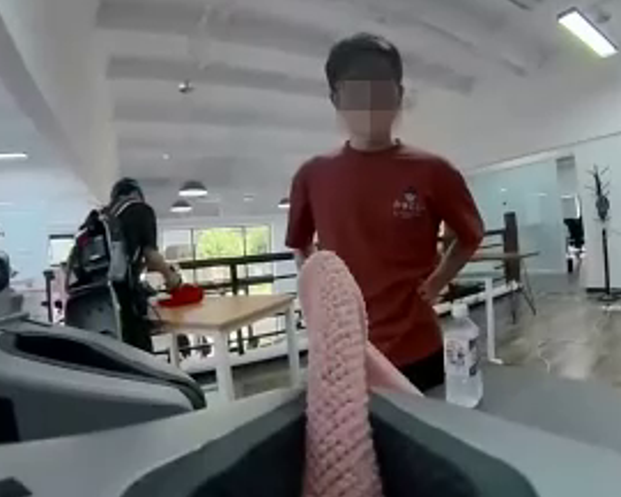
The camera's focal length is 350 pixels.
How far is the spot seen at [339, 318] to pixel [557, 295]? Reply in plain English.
The distance from the spot seen at [339, 318] to pixel [557, 295] is 5.74 m.
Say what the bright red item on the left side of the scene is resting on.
The red item is on a wooden-topped table.
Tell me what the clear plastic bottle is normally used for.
Holding water or another drink
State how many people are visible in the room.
There are two people visible.
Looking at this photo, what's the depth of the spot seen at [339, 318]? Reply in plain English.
The spot seen at [339, 318] has a depth from the camera of 0.11 m.
